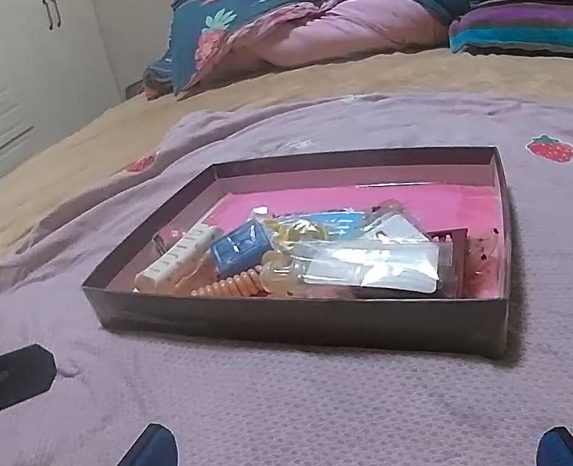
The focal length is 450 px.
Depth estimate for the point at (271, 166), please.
47.5 centimetres.
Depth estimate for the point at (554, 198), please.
34.1 centimetres.
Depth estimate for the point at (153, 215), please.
41.6 centimetres.
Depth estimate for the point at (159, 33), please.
256.8 centimetres.
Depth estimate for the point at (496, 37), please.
103.7 centimetres.
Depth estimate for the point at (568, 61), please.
91.0 centimetres.
